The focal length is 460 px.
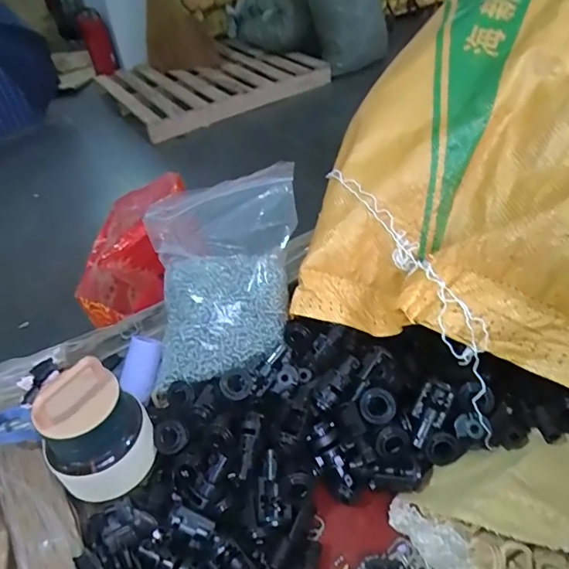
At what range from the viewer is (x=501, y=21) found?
43.9cm

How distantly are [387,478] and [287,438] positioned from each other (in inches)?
3.17

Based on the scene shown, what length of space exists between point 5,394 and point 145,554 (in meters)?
0.226

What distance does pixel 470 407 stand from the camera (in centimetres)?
35.9

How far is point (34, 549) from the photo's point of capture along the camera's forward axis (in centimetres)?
34.6

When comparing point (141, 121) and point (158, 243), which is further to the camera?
point (141, 121)

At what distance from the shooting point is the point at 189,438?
0.384 metres

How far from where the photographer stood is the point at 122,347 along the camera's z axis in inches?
18.31

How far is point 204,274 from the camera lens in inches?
16.64

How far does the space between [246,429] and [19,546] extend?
7.40 inches

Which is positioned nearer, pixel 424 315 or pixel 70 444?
pixel 70 444

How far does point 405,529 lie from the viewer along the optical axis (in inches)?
13.96

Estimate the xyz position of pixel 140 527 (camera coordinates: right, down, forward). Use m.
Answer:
(-0.108, 0.182, 0.347)

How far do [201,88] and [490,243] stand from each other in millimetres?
2362

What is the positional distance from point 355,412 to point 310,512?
0.273 feet

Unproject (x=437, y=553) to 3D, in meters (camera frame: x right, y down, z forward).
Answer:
(0.111, 0.196, 0.337)

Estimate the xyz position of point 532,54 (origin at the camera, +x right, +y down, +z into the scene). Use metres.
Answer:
(0.220, -0.204, 0.410)

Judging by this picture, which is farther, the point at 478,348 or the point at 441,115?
the point at 441,115

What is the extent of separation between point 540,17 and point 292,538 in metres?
0.491

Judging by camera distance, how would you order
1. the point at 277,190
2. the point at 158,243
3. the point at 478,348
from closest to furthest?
1. the point at 478,348
2. the point at 158,243
3. the point at 277,190

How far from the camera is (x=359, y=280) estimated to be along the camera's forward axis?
0.440m

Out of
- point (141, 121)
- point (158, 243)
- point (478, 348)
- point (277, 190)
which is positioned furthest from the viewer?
point (141, 121)

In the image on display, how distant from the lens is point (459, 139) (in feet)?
1.366
